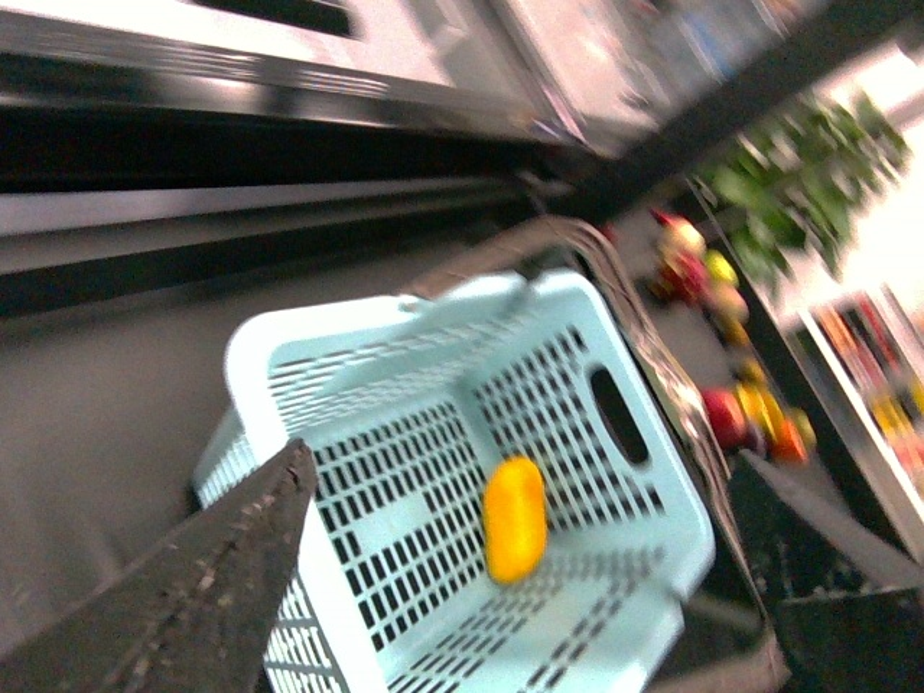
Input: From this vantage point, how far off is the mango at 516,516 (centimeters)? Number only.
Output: 55.6
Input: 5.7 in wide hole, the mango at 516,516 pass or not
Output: yes
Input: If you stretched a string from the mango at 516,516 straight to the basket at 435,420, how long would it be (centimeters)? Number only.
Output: 12.7
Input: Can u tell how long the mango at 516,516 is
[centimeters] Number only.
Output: 12.3
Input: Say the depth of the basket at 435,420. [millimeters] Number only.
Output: 599
